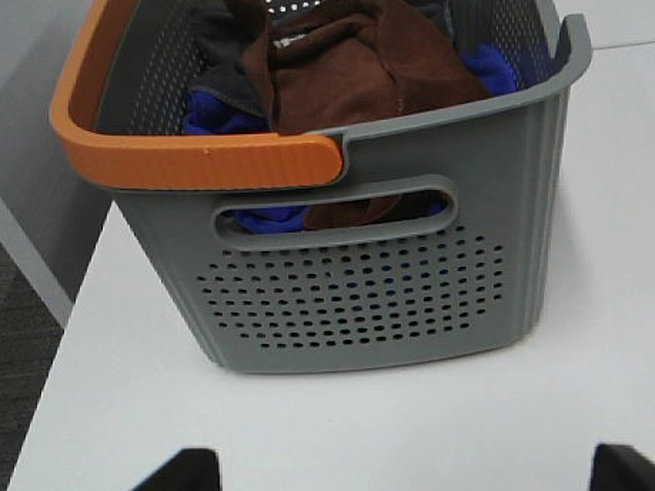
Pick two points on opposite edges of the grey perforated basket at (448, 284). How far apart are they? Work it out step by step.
True size ≈ 24.6 cm
Opposite edges: (193, 331), (564, 126)
Size in pixels = √((564 − 193)² + (331 − 126)²) = 424 px
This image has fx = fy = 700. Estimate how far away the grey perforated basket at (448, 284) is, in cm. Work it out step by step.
Distance = focal length × true size ÷ size in pixels = 700 × 24.6 ÷ 424 = 40.6 cm
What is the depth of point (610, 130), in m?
0.61
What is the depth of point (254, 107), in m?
0.53
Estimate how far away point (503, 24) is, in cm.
55.5
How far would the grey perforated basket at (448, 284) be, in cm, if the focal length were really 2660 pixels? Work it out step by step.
Distance = focal length × true size ÷ size in pixels = 2660 × 24.6 ÷ 424 = 154.3 cm
